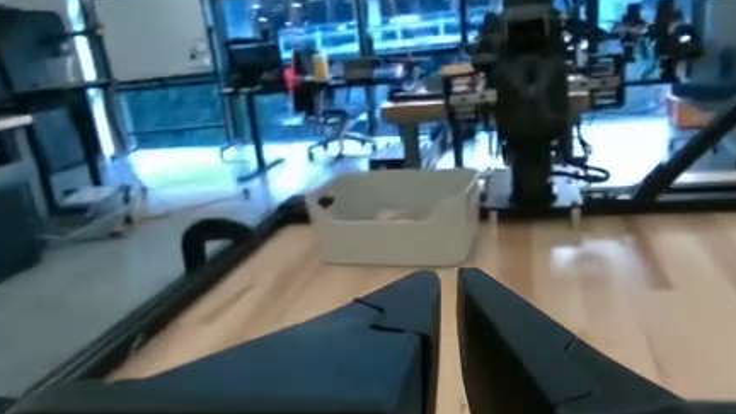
1. Tell me the distance between the surface at (735, 198) and the surface at (33, 227). Tell me briefly.
About 3.5 m apart.
2. please estimate depth for the surface at (695, 380)
Tell me briefly.
Maybe 0.4 m.
3. Please tell me the depth of the surface at (253, 138) as seen from the camera. Tell me briefly.
The camera is 4.8 m from the surface at (253, 138).
4. depth check: the surface at (23, 302) vs the surface at (735, 198), which is farther
Tell me briefly.
The surface at (23, 302), by depth.
5. Find the distance between the surface at (508, 266) and the camera. Tell me briefly.
The depth is 0.6 m.
